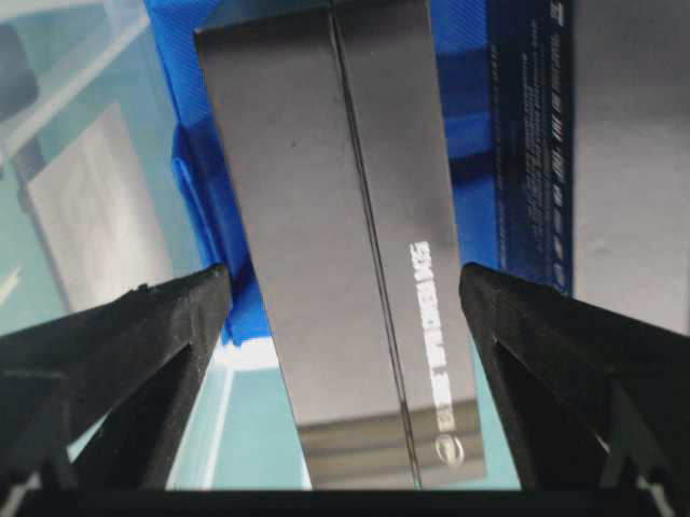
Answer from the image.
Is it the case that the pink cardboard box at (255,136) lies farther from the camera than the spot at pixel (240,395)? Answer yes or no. I don't see the pink cardboard box anywhere in the frame.
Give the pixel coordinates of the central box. (356,270)
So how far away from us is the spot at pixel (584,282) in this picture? 6.9in
